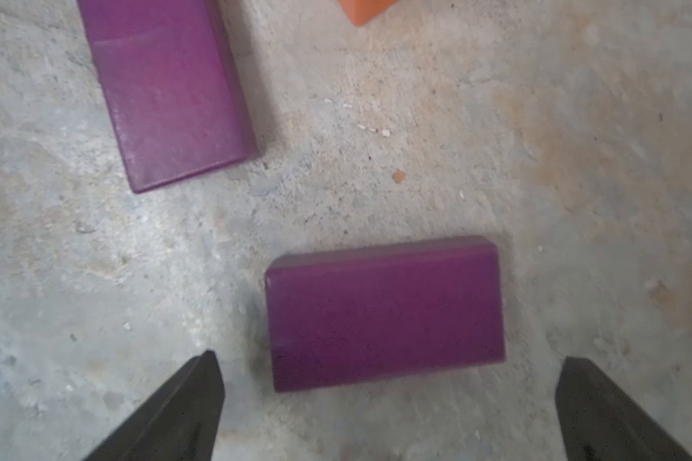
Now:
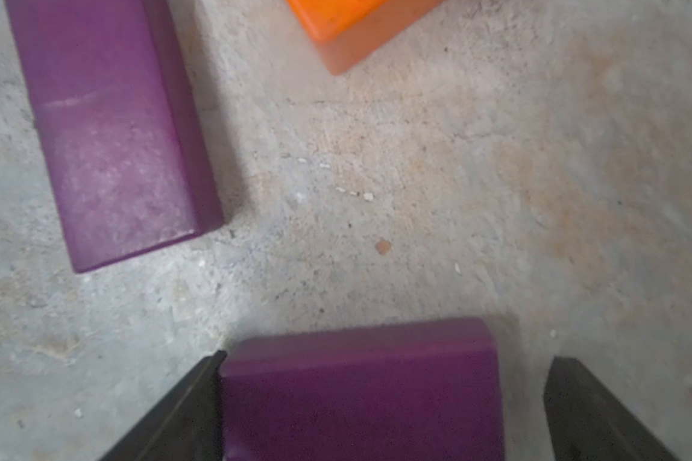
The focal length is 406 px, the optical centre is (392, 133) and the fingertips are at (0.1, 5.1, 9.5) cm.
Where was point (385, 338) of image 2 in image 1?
[405, 248]
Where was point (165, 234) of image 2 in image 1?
[215, 159]
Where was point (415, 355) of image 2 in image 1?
[431, 259]
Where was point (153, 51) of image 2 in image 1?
out of view
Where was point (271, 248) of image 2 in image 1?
[301, 178]
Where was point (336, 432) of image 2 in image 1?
[365, 324]
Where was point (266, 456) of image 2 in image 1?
[306, 345]
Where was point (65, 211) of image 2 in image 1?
[122, 138]
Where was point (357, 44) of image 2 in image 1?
out of view
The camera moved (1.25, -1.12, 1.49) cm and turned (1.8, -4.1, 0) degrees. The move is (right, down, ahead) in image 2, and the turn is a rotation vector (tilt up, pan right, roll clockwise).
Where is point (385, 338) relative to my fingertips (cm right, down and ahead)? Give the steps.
In image 1: (405, 248)
Lens distortion: small
Without the rotation = (405, 248) rotated by (-1.8, 4.1, 0) degrees = (434, 263)
Parallax in y = 263 - 338 = -75 px
Pixels from centre = 263 - 133 = 130 px
Depth = (focal length * move down - pixels from centre * move ahead) / parallax = (406 * (-1.12) - 130 * 1.49) / (-75) = (-454.72 - 193.7) / (-75) = -648.42 / (-75) = 8.6 cm
Right of the camera ≈ -0.1 cm
Down from the camera ≈ 4.1 cm
Offset = (right, down, depth) - fingertips = (-0.1, 4.1, 8.6) - (0.1, 5.1, 9.5) = (-0.2, -1.0, -0.9) cm
Would the fingertips close on that exact spot? maybe
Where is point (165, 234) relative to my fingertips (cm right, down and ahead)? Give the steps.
In image 1: (215, 159)
Lens distortion: small
Without the rotation = (215, 159) rotated by (-1.8, 4.1, 0) degrees = (248, 171)
Parallax in x = 248 - 165 = 83 px
Pixels from centre = 248 - 392 = -144 px
Depth = (focal length * move right - pixels from centre * move ahead) / parallax = (406 * 1.25 - (-144) * 1.49) / 83 = (507.5 - (-214.56)) / 83 = 722.06 / 83 = 8.7 cm
Right of the camera ≈ -4.9 cm
Down from the camera ≈ 2.0 cm
Offset = (right, down, depth) - fingertips = (-4.9, 2.0, 8.7) - (0.1, 5.1, 9.5) = (-5.0, -3.1, -0.8) cm
Would the fingertips close on that exact spot? no
